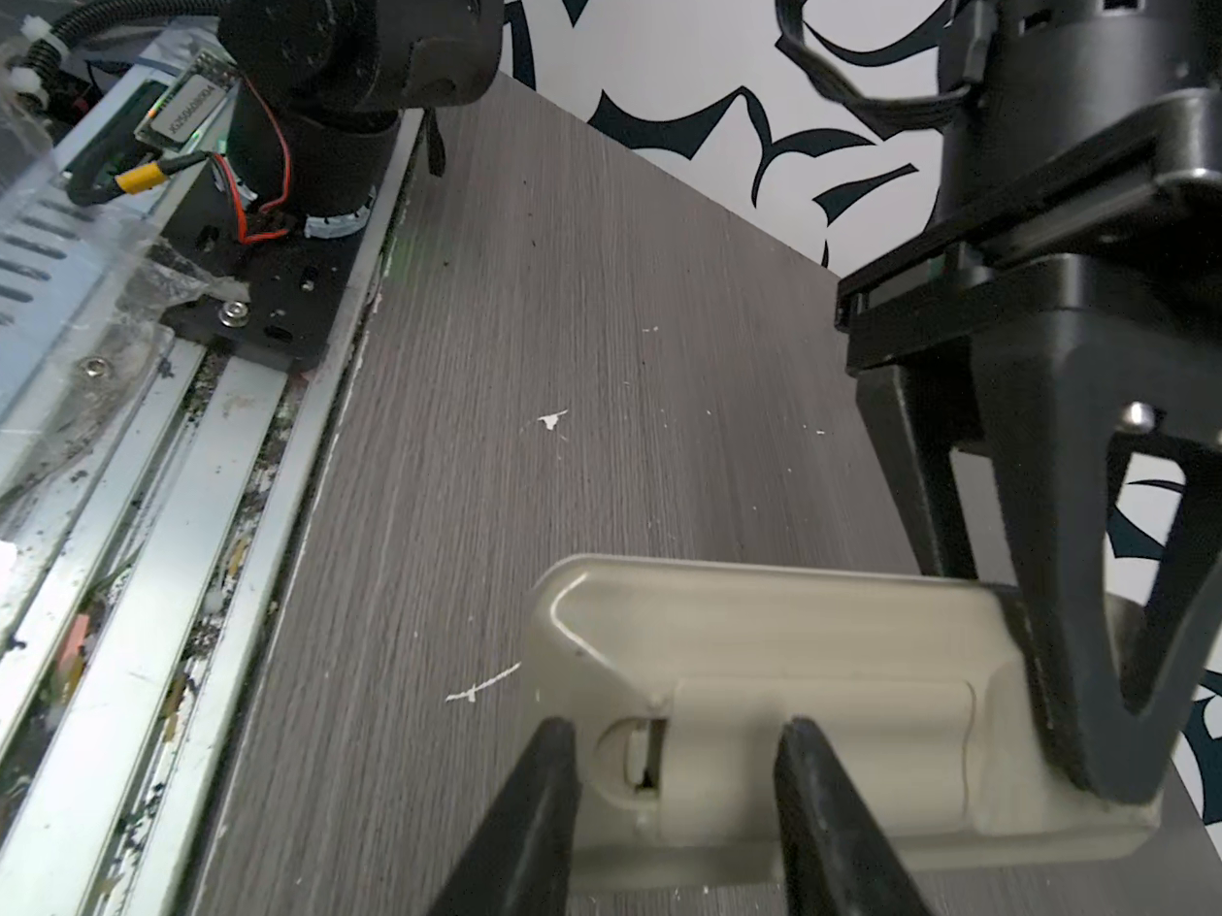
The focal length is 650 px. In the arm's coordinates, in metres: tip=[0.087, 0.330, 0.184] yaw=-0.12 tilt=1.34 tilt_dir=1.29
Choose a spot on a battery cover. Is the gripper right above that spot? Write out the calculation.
Battery cover: at (893, 740)
Going straight down, the gripper lands at: (675, 750)
Error right in the image ≈ 0.032 m
Error up in the image ≈ 0.004 m
Image right, in the arm's axes = (cos(yaw), sin(yaw)) = (cos(-0.12), sin(-0.12)) = (0.993, -0.120)
Image up, in the arm's axes = (-sin(yaw), cos(yaw)) = (0.120, 0.993)
Move = error right × image right + error up × image up = 0.032 × (0.993, -0.120) + 0.004 × (0.120, 0.993) = (0.032, 0.000) m
Goal = tip + move = (0.087, 0.330) + (0.032, 0.000) = (0.119, 0.330) m
Length of the move = √(0.032² + 0.000²) = 0.032 m
Lined up (within 0.02 m)? 0.032 ≥ 0.02, so no
